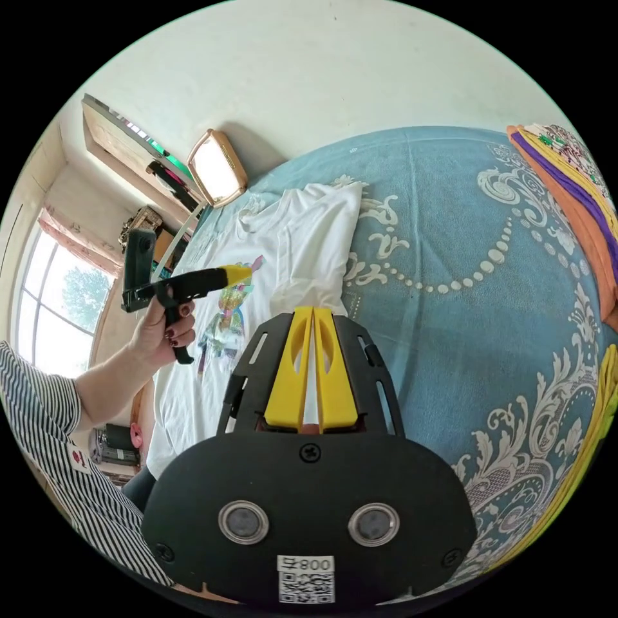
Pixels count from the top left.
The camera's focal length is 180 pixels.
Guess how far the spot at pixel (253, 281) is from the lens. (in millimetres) I'd say 356 mm.
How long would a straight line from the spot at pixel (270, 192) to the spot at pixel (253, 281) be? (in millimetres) My estimate is 398 mm.
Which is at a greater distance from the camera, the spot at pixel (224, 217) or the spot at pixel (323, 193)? Farther: the spot at pixel (224, 217)
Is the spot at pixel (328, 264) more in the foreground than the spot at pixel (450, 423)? no
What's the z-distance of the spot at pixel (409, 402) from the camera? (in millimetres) Approximately 144 mm.
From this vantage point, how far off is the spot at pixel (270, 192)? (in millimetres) Close to 536 mm.
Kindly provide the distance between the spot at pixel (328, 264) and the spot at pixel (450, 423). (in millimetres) About 247 mm.
